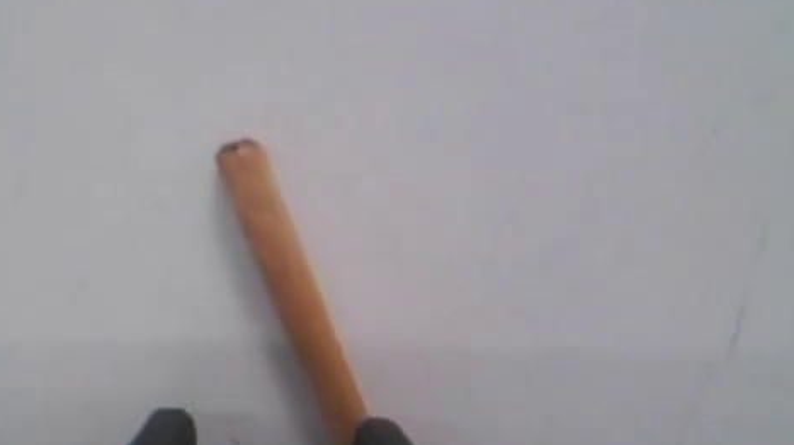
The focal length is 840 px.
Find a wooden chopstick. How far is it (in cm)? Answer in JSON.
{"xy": [284, 274], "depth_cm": 12.7}
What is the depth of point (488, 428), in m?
0.138
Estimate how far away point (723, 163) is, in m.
0.129
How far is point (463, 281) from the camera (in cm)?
13.1
